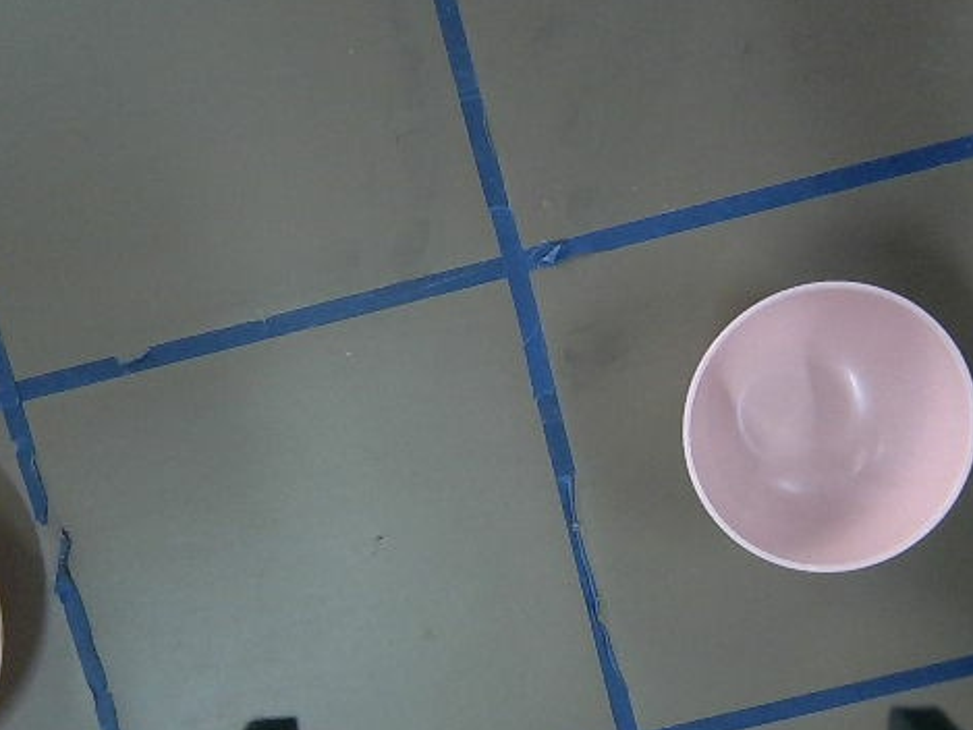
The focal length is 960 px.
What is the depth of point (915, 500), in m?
0.407
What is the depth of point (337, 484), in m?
0.448
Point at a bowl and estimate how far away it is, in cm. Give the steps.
Position in the image: (832, 401)
Opposite edges: (830, 283), (830, 571)
Span in the image = 571 - 283 = 288 px
Physical span ~ 11.9 cm
Depth = focal length * physical span / span in the image = 960 * 11.9 / 288 = 39.7 cm
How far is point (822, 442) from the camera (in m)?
0.438
